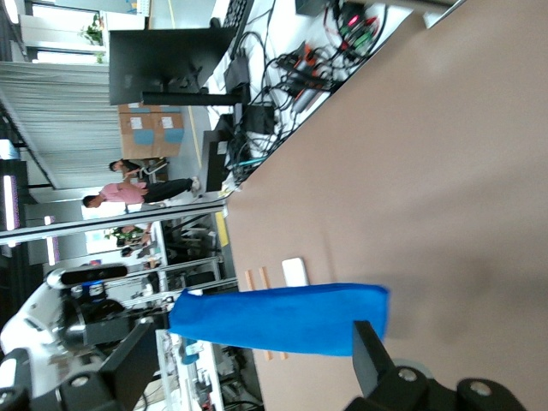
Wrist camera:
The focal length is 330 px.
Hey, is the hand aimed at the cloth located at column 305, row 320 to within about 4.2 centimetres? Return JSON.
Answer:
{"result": false}
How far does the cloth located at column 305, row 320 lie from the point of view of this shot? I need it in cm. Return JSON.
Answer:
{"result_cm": 33.4}
